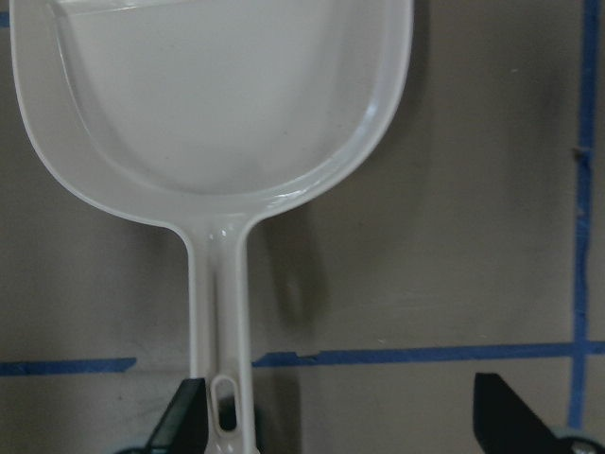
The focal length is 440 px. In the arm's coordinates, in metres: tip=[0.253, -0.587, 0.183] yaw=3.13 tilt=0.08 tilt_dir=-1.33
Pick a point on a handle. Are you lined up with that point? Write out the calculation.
Handle: pixel (211, 340)
Going straight down, the gripper lands at: (326, 303)
Error right in the picture: about -0.064 m
Error up in the picture: about -0.005 m
Picture right, in the arm's axes = (cos(yaw), sin(yaw)) = (cos(3.13), sin(3.13)) = (-1.000, 0.012)
Picture up, in the arm's axes = (-sin(yaw), cos(yaw)) = (-0.012, -1.000)
Move = error right * picture right + error up * picture up = -0.064 * (-1.000, 0.012) + (-0.005) * (-0.012, -1.000) = (0.064, 0.004) m
Target = tip + move = (0.253, -0.587) + (0.064, 0.004) = (0.317, -0.583) m
Distance to move = sqrt(0.064^2 + 0.004^2) = 0.064 m
Lined up (within 0.02 m)? 0.064 >= 0.02, so no
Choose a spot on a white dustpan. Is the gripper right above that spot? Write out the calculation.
White dustpan: pixel (194, 117)
Going straight down, the gripper lands at: (326, 303)
Error right in the picture: about -0.081 m
Error up in the picture: about 0.124 m
Picture right, in the arm's axes = (cos(yaw), sin(yaw)) = (cos(3.13), sin(3.13)) = (-1.000, 0.012)
Picture up, in the arm's axes = (-sin(yaw), cos(yaw)) = (-0.012, -1.000)
Move = error right * picture right + error up * picture up = -0.081 * (-1.000, 0.012) + 0.124 * (-0.012, -1.000) = (0.080, -0.125) m
Target = tip + move = (0.253, -0.587) + (0.080, -0.125) = (0.333, -0.712) m
Distance to move = sqrt(0.080^2 + (-0.125)^2) = 0.148 m
Lined up (within 0.02 m)? 0.148 >= 0.02, so no
